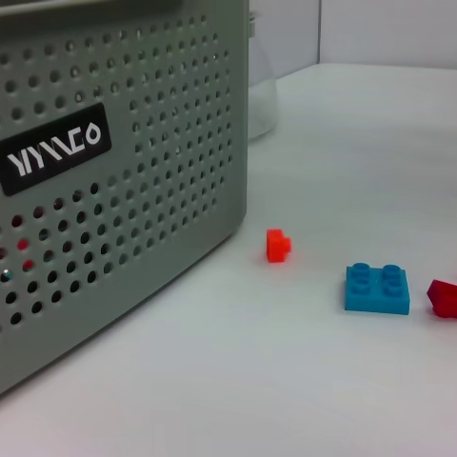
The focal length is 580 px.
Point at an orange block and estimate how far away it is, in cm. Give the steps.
Location: (278, 245)
Endpoints: (278, 228), (278, 262)
Size in the image = 262 - 228 = 34 px
Physical size ~ 2.1 cm
Distance from the camera = focal length * physical size / size in the image = 580 * 2.1 / 34 = 35.8 cm
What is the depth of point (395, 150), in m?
0.531
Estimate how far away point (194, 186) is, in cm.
32.4
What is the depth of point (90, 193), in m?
0.260
